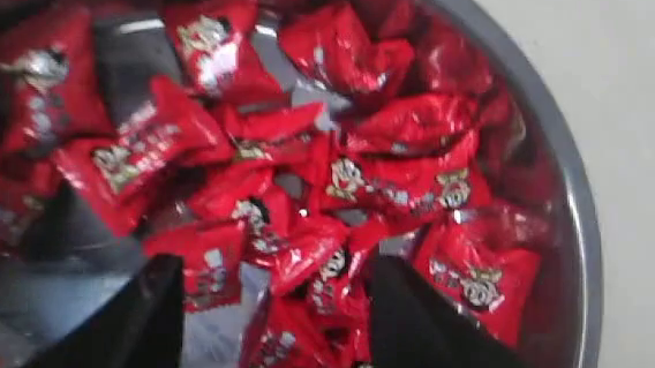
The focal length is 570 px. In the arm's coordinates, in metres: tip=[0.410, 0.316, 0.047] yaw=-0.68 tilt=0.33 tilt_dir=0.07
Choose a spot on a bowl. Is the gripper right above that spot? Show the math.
Bowl: at (566, 186)
Where the gripper would land: (243, 237)
Error right in the image ≈ 0.095 m
Error up in the image ≈ 0.015 m
Image right, in the arm's axes = (cos(yaw), sin(yaw)) = (cos(-0.68), sin(-0.68)) = (0.778, -0.629)
Image up, in the arm's axes = (-sin(yaw), cos(yaw)) = (0.629, 0.778)
Move = error right · image right + error up · image up = 0.095 · (0.778, -0.629) + 0.015 · (0.629, 0.778) = (0.083, -0.048) m
Target = tip + move = (0.410, 0.316) + (0.083, -0.048) = (0.493, 0.268) m
Length of the move = √(0.083² + (-0.048)²) = 0.096 m
Lined up (within 0.02 m)? 0.096 ≥ 0.02, so no
